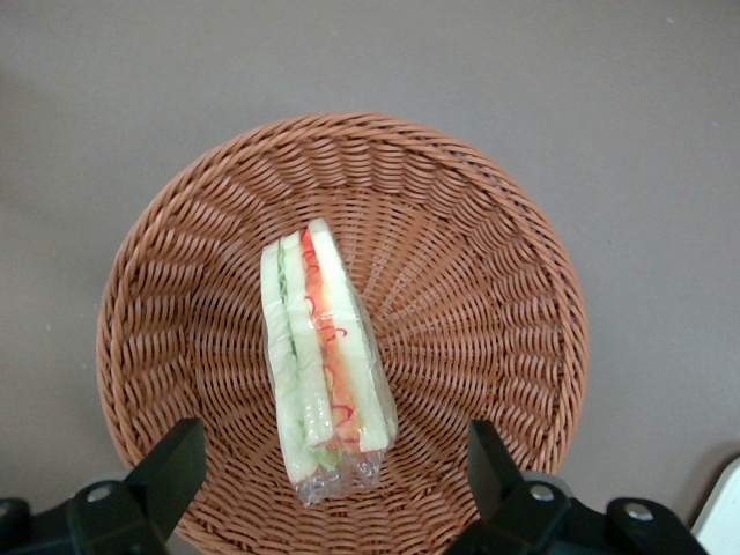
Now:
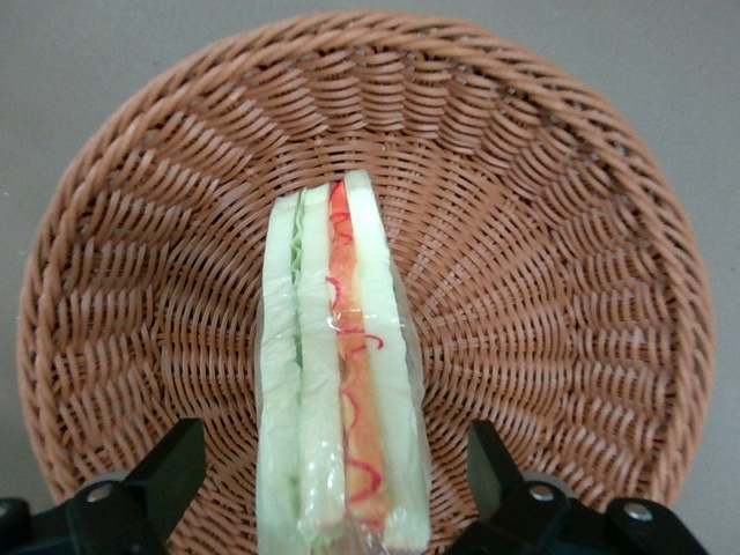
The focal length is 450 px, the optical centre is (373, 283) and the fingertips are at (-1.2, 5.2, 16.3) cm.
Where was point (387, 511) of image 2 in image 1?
[359, 429]
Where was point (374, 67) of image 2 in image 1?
[315, 149]
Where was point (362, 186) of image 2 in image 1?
[321, 230]
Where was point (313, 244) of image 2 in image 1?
[293, 275]
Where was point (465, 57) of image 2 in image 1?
[375, 135]
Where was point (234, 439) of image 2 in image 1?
[259, 430]
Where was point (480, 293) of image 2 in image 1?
[421, 290]
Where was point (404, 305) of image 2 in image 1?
[360, 306]
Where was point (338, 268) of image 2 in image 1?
[311, 289]
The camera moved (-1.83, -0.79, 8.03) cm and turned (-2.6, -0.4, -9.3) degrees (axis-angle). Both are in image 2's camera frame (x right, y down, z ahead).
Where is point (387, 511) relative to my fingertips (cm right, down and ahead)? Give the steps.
In image 1: (359, 429)
Lens distortion: small
With the camera's turn undone = (359, 429) rotated by (2.6, 0.4, 9.3) degrees = (341, 403)
Disparity in y = 403 - 511 = -108 px
Pixels from centre = 403 - 283 = 120 px
Depth = (focal length * move down - pixels from centre * move ahead) / disparity = (450 * (-0.79) - 120 * 8.03) / (-108) = (-355.5 - 963.6) / (-108) = -1319.1 / (-108) = 12.2 cm
Right of the camera = (x - centre x) * depth / focal length = (387 - 373) * 12.2 / 450 = 0.4 cm
Down from the camera = (y - centre y) * depth / focal length = (511 - 283) * 12.2 / 450 = 6.2 cm
Offset = (right, down, depth) - fingertips = (0.4, 6.2, 12.2) - (-1.2, 5.2, 16.3) = (1.6, 1.0, -4.1) cm
Would closing now pinch that exact spot? maybe
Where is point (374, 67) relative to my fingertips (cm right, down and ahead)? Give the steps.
In image 1: (315, 149)
Lens distortion: small
With the camera's turn undone = (315, 149) rotated by (2.6, 0.4, 9.3) degrees = (342, 119)
Disparity in y = 119 - 67 = 52 px
Pixels from centre = 119 - 283 = -164 px
Depth = (focal length * move down - pixels from centre * move ahead) / disparity = (450 * (-0.79) - (-164) * 8.03) / 52 = (-355.5 - (-1316.92)) / 52 = 961.42 / 52 = 18.5 cm
Right of the camera = (x - centre x) * depth / focal length = (374 - 373) * 18.5 / 450 = 0.0 cm
Down from the camera = (y - centre y) * depth / focal length = (67 - 283) * 18.5 / 450 = -8.9 cm
Offset = (right, down, depth) - fingertips = (0.0, -8.9, 18.5) - (-1.2, 5.2, 16.3) = (1.2, -14.1, 2.2) cm
Would closing now pinch that exact spot? no
